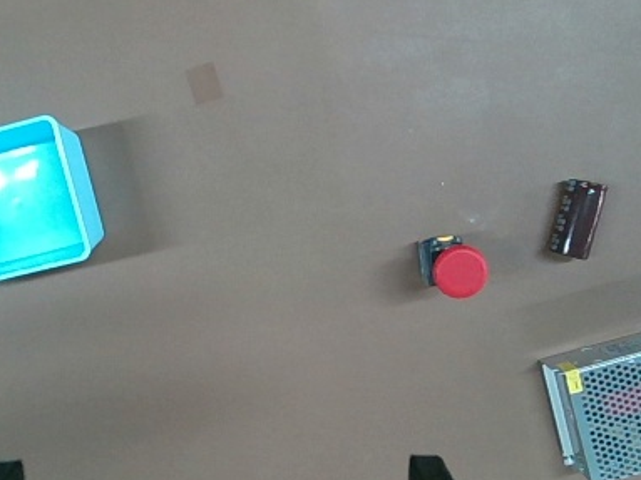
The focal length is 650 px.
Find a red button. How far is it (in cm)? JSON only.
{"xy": [462, 263], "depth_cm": 46.1}
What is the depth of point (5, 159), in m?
0.536
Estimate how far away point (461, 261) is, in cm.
46.1
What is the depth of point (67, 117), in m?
0.533
